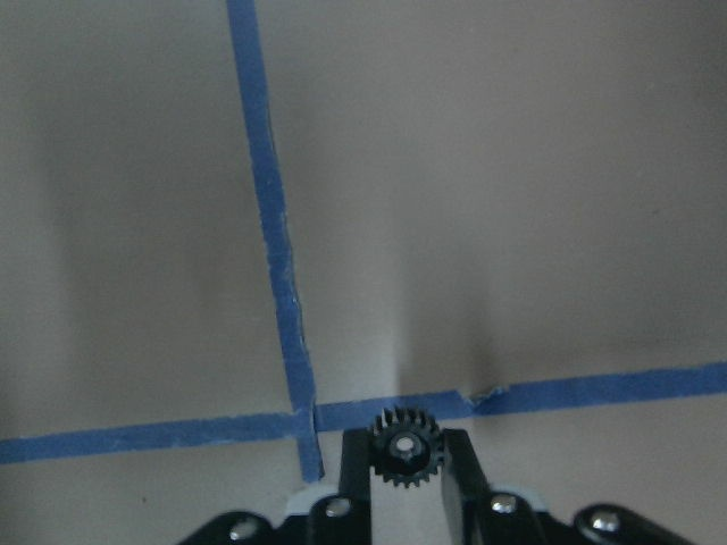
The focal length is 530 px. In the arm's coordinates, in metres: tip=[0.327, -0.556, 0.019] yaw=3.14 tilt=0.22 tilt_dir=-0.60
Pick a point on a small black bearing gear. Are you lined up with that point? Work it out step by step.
Small black bearing gear: pixel (407, 451)
Going straight down, the gripper lands at: (404, 462)
Offset right in the picture ≈ 0.002 m
Offset up in the picture ≈ 0.005 m
Picture right, in the arm's axes = (cos(yaw), sin(yaw)) = (cos(3.14), sin(3.14)) = (-1.000, 0.002)
Picture up, in the arm's axes = (-sin(yaw), cos(yaw)) = (-0.002, -1.000)
Move = offset right × picture right + offset up × picture up = 0.002 × (-1.000, 0.002) + 0.005 × (-0.002, -1.000) = (-0.002, -0.005) m
Goal = tip + move = (0.327, -0.556) + (-0.002, -0.005) = (0.325, -0.561) m
Distance to move = √((-0.002)² + (-0.005)²) = 0.005 m
Lined up (within 0.02 m)? 0.005 < 0.02, so yes
